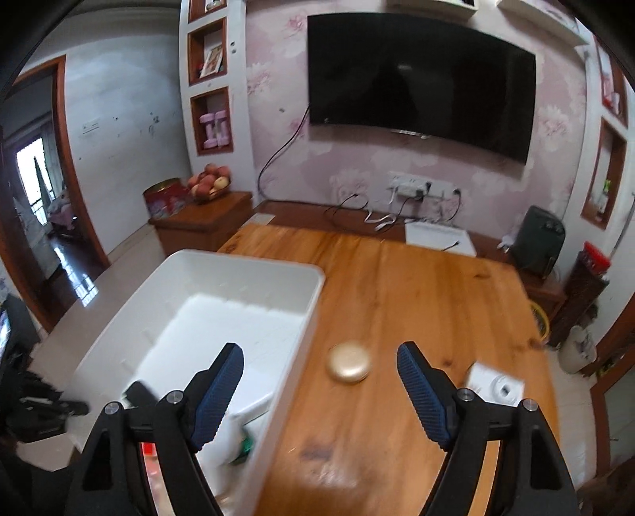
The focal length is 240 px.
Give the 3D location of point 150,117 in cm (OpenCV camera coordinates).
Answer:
(-171.9, -163.7, 158.5)

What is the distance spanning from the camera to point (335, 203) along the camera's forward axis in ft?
4.373

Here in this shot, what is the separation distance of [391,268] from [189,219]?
1030 millimetres

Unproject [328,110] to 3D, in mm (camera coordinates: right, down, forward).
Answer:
(30, -814, 963)

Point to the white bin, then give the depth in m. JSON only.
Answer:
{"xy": [222, 302], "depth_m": 0.376}

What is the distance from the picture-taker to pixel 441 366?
28.6 centimetres

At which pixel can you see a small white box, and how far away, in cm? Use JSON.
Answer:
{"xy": [496, 385], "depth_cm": 22.7}

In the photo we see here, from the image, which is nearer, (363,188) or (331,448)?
(331,448)

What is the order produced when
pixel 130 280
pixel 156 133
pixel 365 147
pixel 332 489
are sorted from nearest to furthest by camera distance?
pixel 332 489, pixel 365 147, pixel 130 280, pixel 156 133

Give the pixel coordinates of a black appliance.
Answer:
(540,238)

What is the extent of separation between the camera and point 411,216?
1.238m

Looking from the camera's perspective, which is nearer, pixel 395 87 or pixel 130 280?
pixel 395 87

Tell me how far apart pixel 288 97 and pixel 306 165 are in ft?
1.345

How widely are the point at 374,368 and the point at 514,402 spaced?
0.652 ft

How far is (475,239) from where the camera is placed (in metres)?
1.100

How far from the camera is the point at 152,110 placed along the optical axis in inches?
61.29

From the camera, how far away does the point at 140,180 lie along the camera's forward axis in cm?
179.2

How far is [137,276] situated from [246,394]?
1802mm

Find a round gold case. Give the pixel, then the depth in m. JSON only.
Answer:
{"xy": [348, 361], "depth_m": 0.282}

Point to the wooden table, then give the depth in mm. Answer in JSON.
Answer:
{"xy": [417, 286], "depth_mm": 406}

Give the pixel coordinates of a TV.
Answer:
(421, 79)

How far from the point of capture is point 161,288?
0.317m

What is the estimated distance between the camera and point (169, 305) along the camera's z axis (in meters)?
0.336
